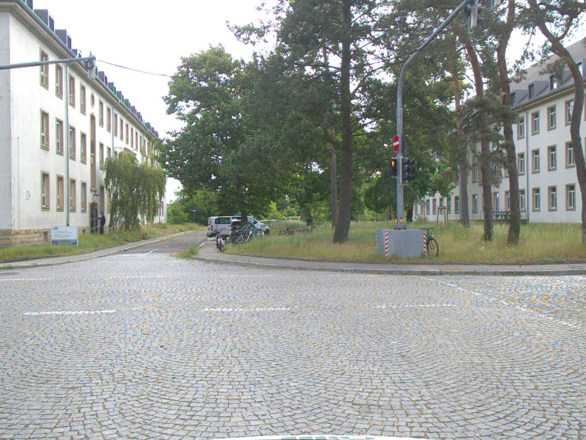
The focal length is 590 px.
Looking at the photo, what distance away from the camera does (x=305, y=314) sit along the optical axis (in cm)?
954

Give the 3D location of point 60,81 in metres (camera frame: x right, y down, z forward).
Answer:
(-15.24, -8.68, 38.88)

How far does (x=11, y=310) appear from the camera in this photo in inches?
408

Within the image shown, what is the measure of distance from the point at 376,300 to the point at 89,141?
39726 millimetres

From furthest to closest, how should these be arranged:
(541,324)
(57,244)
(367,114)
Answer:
1. (57,244)
2. (367,114)
3. (541,324)

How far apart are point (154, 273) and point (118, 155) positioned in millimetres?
36038

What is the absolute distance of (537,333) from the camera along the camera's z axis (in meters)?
7.95

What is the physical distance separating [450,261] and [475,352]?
12.7 meters

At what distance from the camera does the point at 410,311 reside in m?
9.75

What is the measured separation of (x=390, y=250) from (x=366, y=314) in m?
10.9

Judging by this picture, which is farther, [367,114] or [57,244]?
[57,244]

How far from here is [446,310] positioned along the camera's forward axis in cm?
993

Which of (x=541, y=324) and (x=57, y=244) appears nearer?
(x=541, y=324)

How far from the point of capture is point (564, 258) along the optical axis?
19050 millimetres

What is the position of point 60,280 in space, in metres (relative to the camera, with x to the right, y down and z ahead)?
(-6.02, 1.49, 15.34)

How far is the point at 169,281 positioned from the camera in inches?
584

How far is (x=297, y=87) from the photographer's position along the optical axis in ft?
85.1

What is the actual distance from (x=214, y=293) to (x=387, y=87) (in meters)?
13.6

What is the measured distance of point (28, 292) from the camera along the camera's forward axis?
12.7 meters

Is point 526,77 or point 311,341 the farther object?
point 526,77

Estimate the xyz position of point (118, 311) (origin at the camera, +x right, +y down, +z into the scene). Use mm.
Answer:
(-2956, 1470, 10063)

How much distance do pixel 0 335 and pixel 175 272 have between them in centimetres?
955

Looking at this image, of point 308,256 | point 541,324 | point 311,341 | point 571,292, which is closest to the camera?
point 311,341
